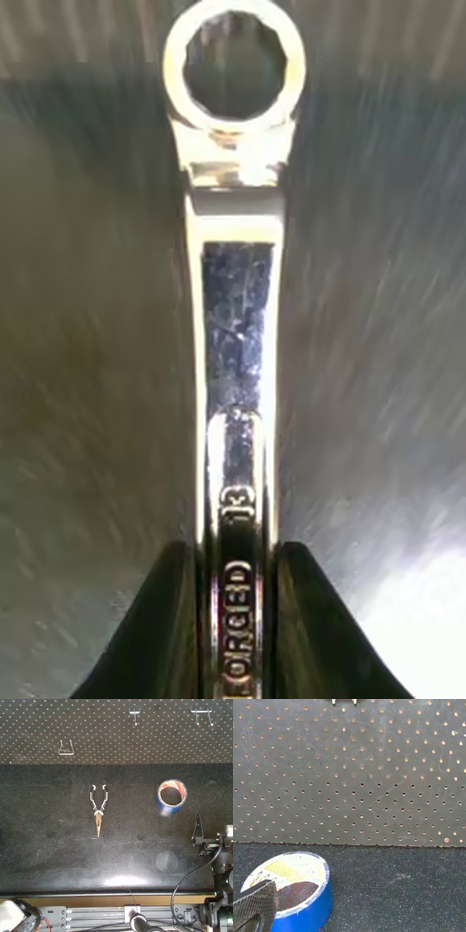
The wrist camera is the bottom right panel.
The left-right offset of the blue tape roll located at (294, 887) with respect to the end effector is 11 cm to the left.
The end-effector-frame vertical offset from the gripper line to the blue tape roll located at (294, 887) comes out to 14 cm down.
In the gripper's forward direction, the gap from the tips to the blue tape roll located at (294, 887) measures 13 cm.
